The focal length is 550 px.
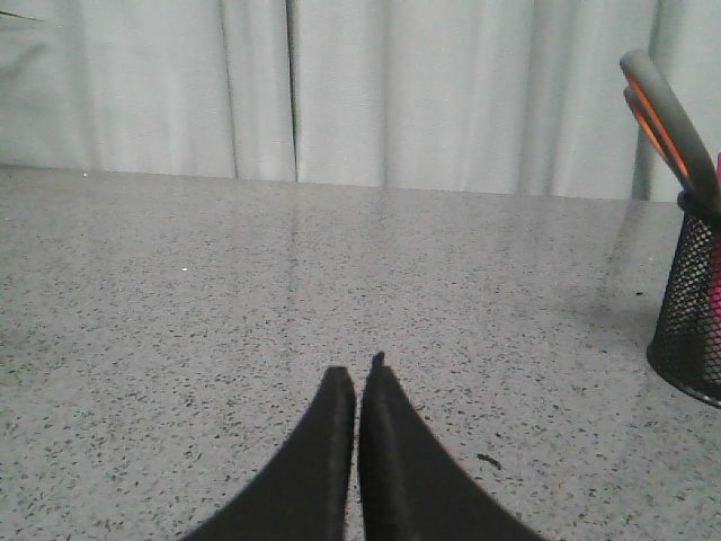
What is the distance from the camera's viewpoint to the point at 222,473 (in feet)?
0.732

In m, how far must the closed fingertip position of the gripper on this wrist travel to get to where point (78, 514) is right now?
0.147

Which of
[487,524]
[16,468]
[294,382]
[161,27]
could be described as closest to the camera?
[487,524]

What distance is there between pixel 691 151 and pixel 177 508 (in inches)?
10.32

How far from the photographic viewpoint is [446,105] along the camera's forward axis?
62.5 cm

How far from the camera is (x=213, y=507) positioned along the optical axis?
20.7 cm

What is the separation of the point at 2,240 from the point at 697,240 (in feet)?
1.570

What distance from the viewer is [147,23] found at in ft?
1.953

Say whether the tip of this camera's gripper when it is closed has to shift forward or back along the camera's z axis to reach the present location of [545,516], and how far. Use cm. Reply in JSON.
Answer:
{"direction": "forward", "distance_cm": 9.4}

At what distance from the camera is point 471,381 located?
28.9cm

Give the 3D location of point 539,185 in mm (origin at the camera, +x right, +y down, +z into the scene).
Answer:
(211, -74, 662)

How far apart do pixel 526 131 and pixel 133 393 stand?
0.516 meters

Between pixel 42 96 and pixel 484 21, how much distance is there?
489 millimetres

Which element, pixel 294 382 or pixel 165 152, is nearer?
pixel 294 382

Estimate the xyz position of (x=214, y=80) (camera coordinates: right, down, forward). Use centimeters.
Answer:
(-16.1, -18.4, 61.4)

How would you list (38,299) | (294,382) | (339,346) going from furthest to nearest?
(38,299), (339,346), (294,382)

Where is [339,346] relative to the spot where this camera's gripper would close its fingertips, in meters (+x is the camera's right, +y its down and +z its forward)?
(-0.012, 0.023, 0.199)

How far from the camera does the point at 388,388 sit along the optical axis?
0.101 meters

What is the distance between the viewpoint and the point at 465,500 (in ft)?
0.228

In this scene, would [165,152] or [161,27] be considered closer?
[161,27]

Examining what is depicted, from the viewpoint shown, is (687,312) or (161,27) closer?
(687,312)

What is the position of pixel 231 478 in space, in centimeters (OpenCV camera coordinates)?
(-5.1, 9.1, 22.1)

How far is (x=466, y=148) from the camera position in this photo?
63.7 centimetres

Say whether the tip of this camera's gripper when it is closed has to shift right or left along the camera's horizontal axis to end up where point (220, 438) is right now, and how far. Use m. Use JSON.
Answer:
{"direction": "left", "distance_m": 0.061}

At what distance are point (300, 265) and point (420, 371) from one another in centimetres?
15.9

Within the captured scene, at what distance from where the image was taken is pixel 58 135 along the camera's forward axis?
25.24 inches

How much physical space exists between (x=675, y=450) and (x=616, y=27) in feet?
1.582
